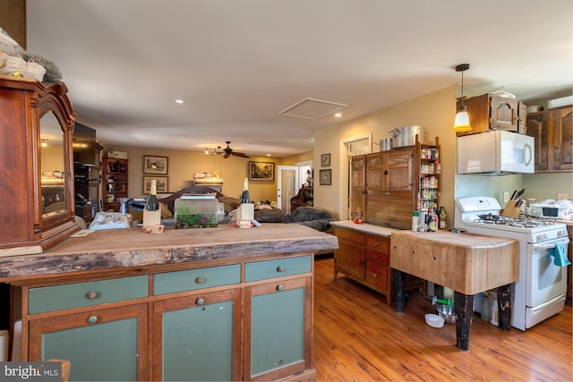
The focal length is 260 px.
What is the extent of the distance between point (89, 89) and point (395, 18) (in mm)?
3378

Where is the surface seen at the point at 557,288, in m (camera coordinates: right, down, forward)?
(2.63, 0.95, 2.54)

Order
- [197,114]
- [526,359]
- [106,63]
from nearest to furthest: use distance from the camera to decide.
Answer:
[526,359], [106,63], [197,114]

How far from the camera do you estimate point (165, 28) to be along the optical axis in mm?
1874

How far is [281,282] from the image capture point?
1587mm

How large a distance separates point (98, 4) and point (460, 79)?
3.16 metres

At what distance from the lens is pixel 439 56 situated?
2.25 meters

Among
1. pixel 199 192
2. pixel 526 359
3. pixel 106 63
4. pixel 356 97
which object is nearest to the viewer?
pixel 526 359

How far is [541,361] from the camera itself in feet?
6.35

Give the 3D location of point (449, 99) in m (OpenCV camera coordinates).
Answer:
(1.80, -1.01, 2.88)

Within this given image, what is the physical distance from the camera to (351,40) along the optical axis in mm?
2008

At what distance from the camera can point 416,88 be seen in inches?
116

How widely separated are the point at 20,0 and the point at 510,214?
15.2ft

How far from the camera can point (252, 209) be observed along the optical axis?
1.92 m

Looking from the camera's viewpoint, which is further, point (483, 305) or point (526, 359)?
point (483, 305)

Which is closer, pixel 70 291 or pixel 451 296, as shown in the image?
pixel 70 291

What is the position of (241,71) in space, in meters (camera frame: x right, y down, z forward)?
(-0.44, -1.18, 2.57)

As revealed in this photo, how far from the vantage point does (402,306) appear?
105 inches

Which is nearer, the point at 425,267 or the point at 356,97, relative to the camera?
the point at 425,267

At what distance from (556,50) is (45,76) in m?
3.57

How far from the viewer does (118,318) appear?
124cm

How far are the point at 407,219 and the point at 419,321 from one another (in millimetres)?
1023

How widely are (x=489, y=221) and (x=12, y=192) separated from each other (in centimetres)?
353
